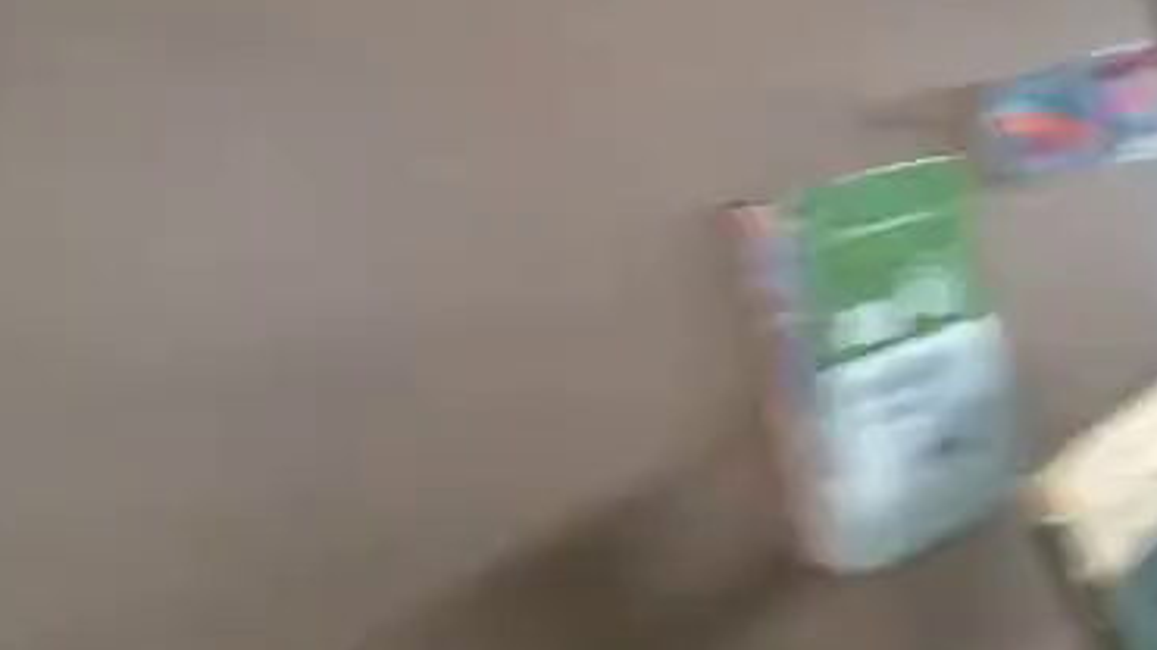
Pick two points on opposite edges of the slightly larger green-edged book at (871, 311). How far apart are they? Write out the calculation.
True span: about 23.2 cm
Endpoints: (844, 179), (922, 548)
Apparent span = sqrt((922 - 844)^2 + (548 - 179)^2) = 377 px
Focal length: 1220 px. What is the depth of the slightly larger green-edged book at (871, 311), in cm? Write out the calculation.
Depth = focal length * true span / apparent span = 1220 * 23.2 / 377 = 75.1 cm
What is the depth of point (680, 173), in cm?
69.0
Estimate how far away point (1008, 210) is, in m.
0.898
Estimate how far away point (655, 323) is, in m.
0.669
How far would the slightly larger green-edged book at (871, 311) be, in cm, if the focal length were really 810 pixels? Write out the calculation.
Depth = focal length * true span / apparent span = 810 * 23.2 / 377 = 49.8 cm
